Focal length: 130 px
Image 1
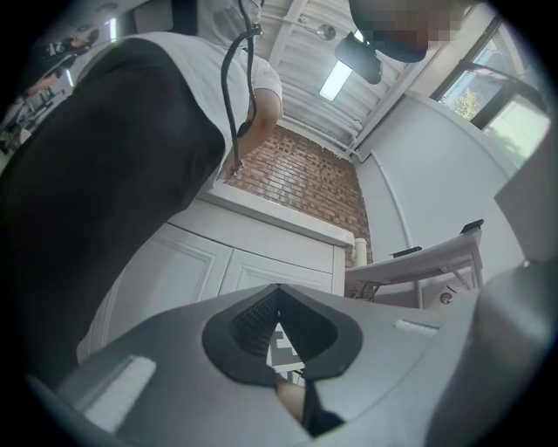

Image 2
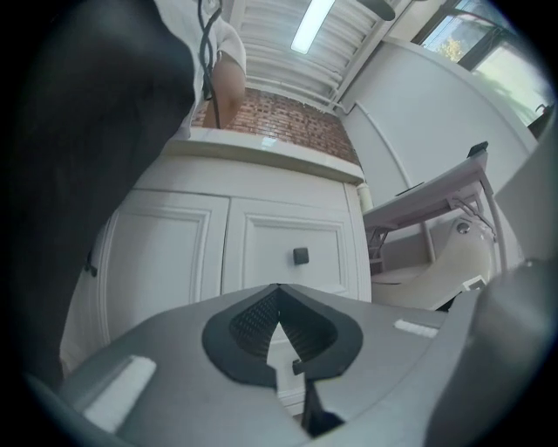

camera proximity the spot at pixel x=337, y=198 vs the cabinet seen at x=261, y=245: the cabinet seen at x=261, y=245
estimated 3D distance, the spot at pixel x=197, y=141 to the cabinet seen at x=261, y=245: 241 millimetres
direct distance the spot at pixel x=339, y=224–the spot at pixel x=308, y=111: 1771 millimetres
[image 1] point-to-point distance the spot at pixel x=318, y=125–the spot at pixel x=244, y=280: 2287 millimetres
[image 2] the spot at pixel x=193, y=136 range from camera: 208 millimetres
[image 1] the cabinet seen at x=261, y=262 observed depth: 311 millimetres
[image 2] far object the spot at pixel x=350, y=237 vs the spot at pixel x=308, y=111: the spot at pixel x=308, y=111
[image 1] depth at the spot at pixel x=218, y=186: 312 millimetres
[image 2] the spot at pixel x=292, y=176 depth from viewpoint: 296 millimetres
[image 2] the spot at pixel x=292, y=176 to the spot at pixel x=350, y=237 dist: 201 millimetres
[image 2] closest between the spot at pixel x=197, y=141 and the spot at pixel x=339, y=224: the spot at pixel x=197, y=141
